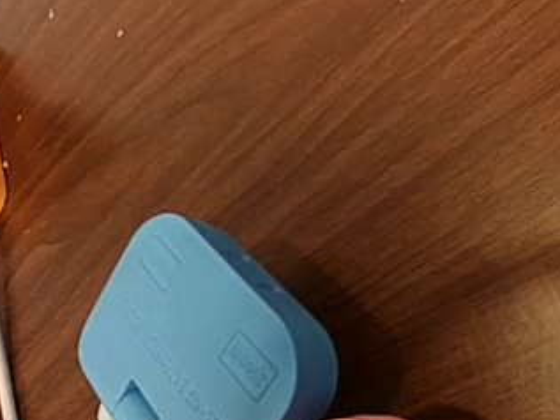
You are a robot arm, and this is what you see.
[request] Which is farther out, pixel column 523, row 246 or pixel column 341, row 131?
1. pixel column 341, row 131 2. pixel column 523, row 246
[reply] 1.
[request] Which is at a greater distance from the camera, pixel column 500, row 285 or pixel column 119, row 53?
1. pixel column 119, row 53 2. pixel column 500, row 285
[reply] 1.
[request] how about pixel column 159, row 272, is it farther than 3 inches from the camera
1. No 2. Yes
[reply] 2.
